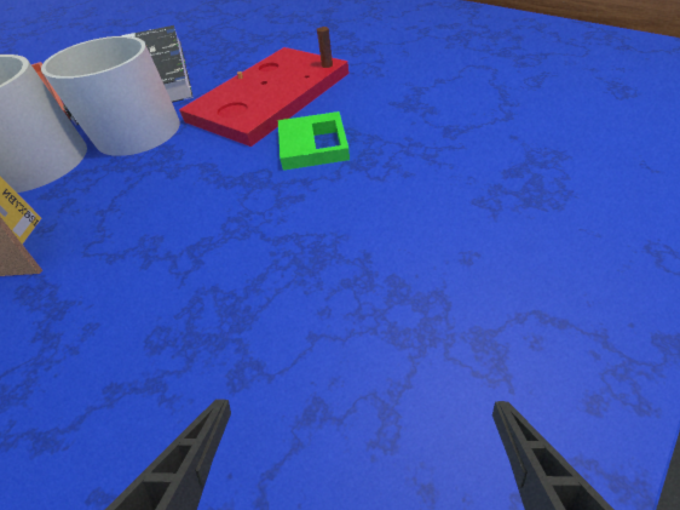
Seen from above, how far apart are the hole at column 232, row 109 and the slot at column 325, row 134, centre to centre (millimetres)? 119 mm
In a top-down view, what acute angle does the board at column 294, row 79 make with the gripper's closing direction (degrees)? 58 degrees
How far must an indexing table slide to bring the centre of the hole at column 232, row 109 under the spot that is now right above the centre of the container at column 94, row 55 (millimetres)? 111 mm
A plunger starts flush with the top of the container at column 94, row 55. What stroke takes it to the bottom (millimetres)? 77 mm
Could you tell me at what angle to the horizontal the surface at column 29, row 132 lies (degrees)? 89 degrees
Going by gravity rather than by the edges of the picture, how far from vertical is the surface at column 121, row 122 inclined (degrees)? 1 degree
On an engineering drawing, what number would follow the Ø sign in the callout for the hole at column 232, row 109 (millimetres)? 33 mm
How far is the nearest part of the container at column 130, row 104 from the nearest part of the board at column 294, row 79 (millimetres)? 5 mm
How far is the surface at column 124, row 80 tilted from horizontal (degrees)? 90 degrees
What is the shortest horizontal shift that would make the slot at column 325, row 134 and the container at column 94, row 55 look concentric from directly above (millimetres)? 221 mm
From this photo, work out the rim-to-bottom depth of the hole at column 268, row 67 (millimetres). 4 mm
